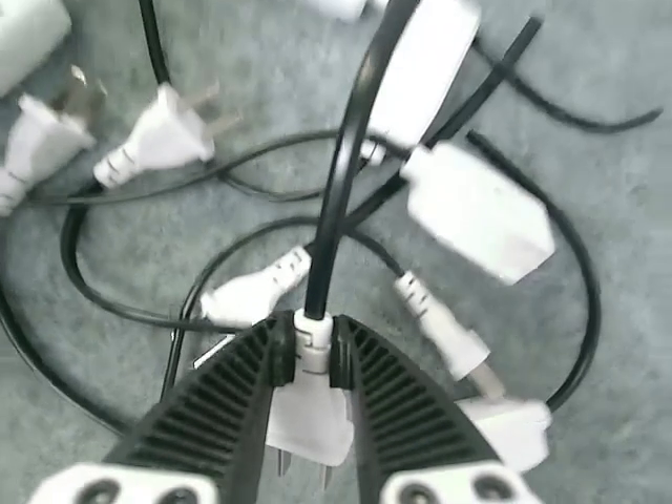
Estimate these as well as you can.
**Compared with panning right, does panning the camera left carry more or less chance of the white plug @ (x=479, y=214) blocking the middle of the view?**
Less.

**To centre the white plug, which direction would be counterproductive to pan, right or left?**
Left.

